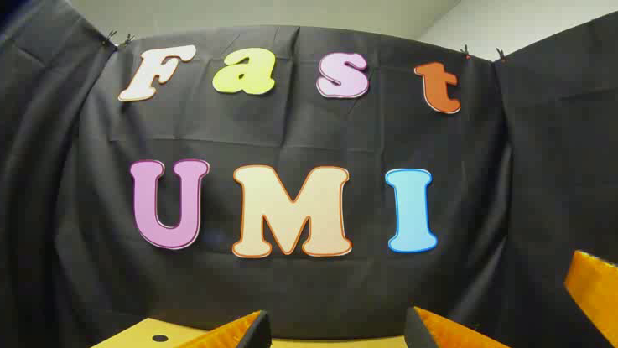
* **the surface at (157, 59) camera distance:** 85.8 cm
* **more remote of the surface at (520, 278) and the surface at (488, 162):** the surface at (488, 162)
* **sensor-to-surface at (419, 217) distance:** 73.1 cm
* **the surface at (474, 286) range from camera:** 67.7 cm
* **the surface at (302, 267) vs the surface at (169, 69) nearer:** the surface at (302, 267)
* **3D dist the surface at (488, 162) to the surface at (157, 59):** 131.0 cm
